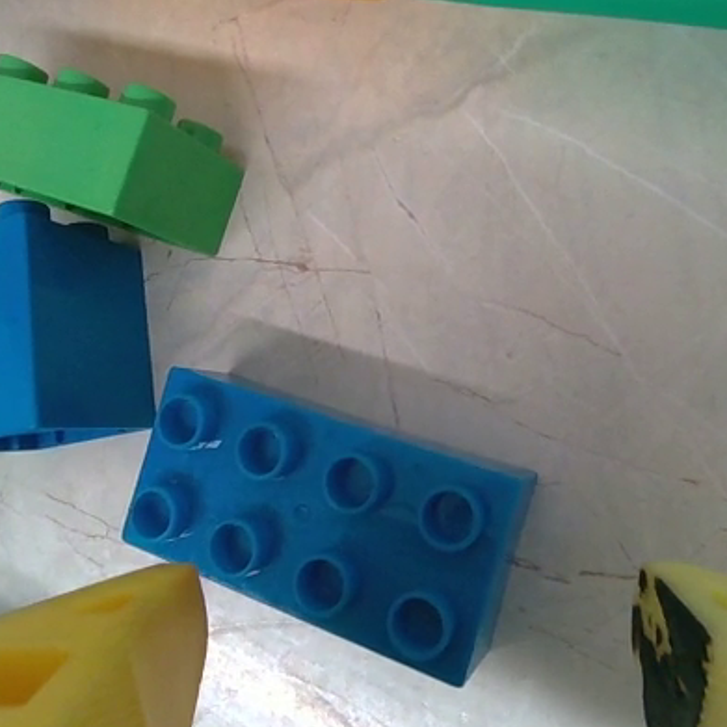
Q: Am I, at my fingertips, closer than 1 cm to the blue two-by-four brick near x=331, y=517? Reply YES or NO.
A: NO.
